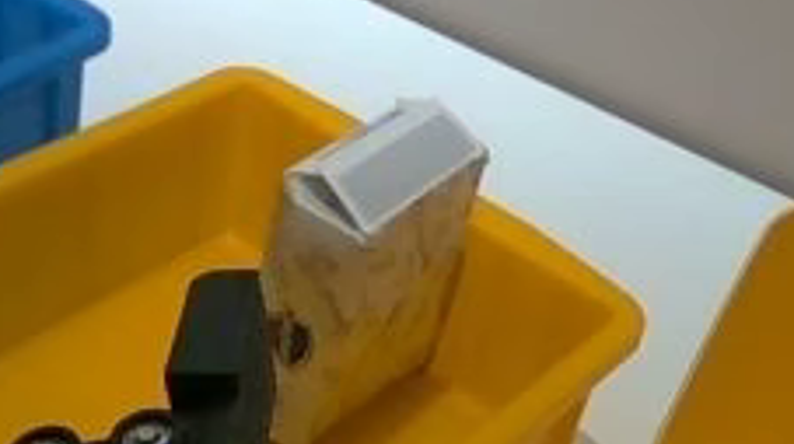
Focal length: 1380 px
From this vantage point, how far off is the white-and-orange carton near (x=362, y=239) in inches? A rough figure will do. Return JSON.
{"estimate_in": 15}
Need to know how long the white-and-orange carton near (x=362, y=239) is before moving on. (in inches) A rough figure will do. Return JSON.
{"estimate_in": 4}
